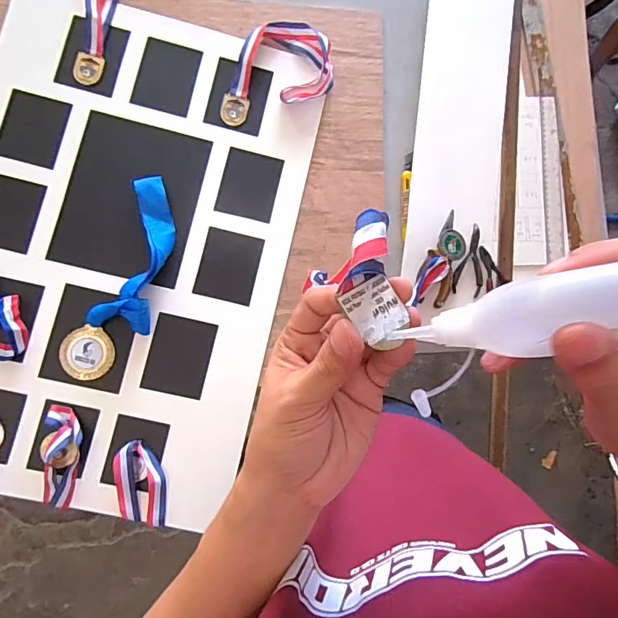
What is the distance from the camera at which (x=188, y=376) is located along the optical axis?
0.665m

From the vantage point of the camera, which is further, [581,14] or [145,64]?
[581,14]

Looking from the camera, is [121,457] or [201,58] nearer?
[121,457]

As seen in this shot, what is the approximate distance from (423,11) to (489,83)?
0.165 m

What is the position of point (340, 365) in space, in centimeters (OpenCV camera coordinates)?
(1.6, 2.8, 22.4)

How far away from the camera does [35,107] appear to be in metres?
0.687

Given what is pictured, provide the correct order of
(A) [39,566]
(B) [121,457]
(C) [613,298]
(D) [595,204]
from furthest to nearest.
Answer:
(A) [39,566], (D) [595,204], (B) [121,457], (C) [613,298]

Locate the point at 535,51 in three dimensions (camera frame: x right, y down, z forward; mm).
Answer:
(385, -437, 774)

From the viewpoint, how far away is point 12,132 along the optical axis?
681 millimetres

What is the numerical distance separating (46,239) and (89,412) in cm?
26.2

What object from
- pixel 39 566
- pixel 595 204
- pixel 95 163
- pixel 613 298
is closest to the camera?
pixel 613 298

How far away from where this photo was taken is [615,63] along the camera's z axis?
158.6 cm

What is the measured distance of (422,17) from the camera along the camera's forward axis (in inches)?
30.02

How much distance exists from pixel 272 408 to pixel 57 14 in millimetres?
763

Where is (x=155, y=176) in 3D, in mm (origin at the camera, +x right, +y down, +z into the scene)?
(-232, -200, 687)

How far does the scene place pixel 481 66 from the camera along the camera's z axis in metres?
0.763

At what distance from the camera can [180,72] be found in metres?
0.716

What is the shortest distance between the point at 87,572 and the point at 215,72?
1.364 meters

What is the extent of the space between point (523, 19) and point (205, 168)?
60.1cm

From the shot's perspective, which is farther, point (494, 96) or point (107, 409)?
point (494, 96)

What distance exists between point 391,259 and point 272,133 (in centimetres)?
27.4

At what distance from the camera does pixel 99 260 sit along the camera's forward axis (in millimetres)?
681

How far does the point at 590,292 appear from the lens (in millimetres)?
175
